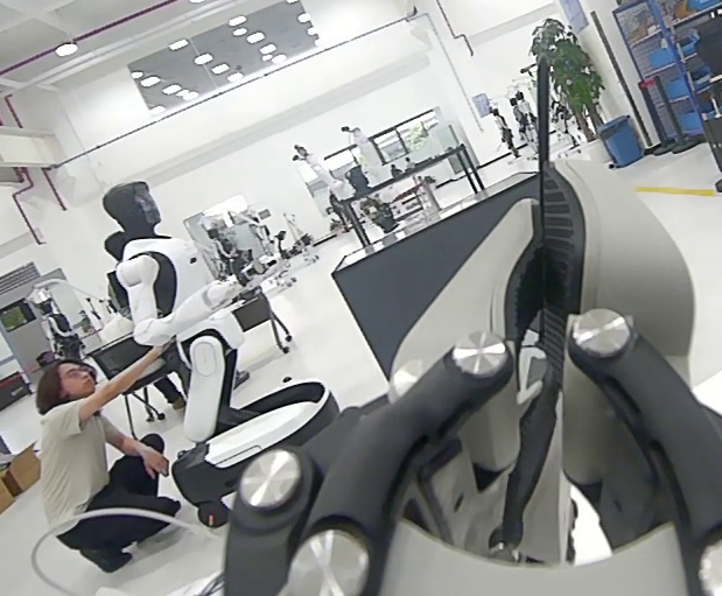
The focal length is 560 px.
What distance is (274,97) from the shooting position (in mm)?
6775

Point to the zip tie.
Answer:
(545, 124)

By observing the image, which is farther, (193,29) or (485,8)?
(193,29)

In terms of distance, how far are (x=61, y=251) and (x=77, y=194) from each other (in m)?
0.660

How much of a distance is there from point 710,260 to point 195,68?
6277 mm

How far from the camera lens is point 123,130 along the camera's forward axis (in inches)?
278.30

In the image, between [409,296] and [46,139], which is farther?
[46,139]

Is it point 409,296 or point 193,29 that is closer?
point 409,296

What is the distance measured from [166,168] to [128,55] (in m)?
1.384

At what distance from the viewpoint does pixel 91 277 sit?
7.222 m

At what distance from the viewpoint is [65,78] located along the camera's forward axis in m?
7.027

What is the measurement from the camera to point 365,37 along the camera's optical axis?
6484mm

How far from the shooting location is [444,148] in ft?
20.598

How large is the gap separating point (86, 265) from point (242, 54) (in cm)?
298.2

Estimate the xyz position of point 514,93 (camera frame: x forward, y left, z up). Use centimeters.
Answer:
(593.5, -176.0, 230.7)

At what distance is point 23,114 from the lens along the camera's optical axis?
7130 millimetres

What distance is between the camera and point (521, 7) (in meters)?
5.837

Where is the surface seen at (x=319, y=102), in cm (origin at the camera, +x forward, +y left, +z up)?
(668.3, 45.2, 230.5)
